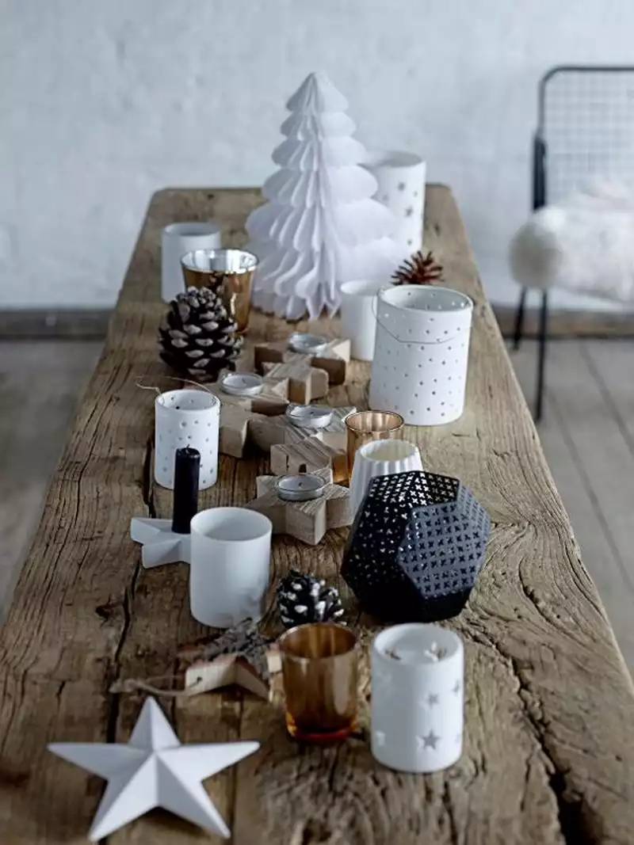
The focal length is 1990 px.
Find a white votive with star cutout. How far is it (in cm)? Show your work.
Location: (417, 697)
Endpoints: (417, 622), (417, 771)
Span in the image = 771 - 622 = 149 px
True span: about 8.9 cm
Distance from the camera = focal length * true span / span in the image = 1990 * 8.9 / 149 = 118.9 cm
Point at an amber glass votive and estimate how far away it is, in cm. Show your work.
Location: (319, 681)
Endpoints: (318, 622), (321, 742)
Span in the image = sqrt((321 - 318)^2 + (742 - 622)^2) = 120 px
True span: about 7.3 cm
Distance from the camera = focal length * true span / span in the image = 1990 * 7.3 / 120 = 121.1 cm
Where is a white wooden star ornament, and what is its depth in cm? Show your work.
Location: (154, 774)
Endpoints: (48, 748), (256, 751)
Span in the image = sqrt((256 - 48)^2 + (751 - 748)^2) = 208 px
True span: about 12.2 cm
Distance from the camera = focal length * true span / span in the image = 1990 * 12.2 / 208 = 116.7 cm
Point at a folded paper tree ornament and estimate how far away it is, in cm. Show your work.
Location: (318, 211)
Endpoints: (312, 316), (326, 76)
Span in the image = sqrt((326 - 312)^2 + (316 - 76)^2) = 240 px
True span: about 23.9 cm
Distance from the camera = focal length * true span / span in the image = 1990 * 23.9 / 240 = 198.2 cm
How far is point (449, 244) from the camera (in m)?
2.263
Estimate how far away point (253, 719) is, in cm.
124.2
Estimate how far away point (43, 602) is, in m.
1.363
